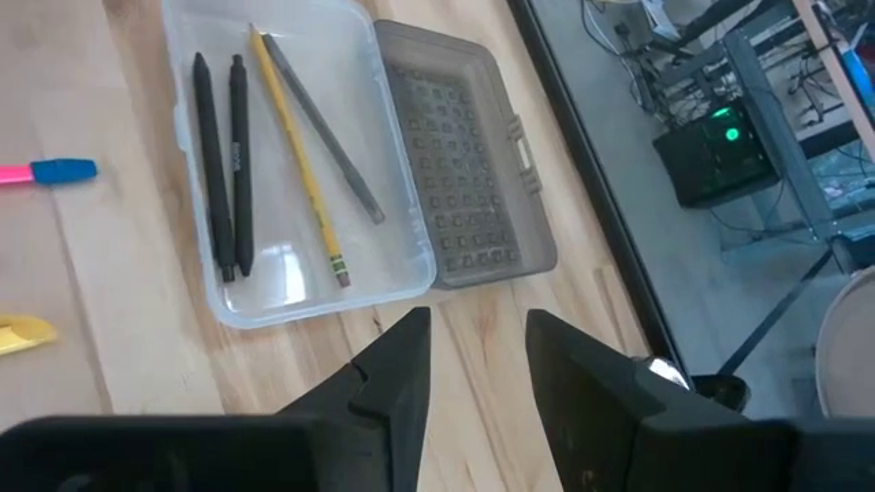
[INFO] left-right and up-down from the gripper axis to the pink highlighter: left 19.5 cm; up 1.6 cm
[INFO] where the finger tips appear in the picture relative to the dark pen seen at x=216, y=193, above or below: below
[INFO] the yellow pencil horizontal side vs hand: left
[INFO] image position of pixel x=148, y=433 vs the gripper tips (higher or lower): lower
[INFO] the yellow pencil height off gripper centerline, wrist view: up 2.4 cm
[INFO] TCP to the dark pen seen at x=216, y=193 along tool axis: 14.9 cm
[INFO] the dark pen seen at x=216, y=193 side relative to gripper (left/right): left
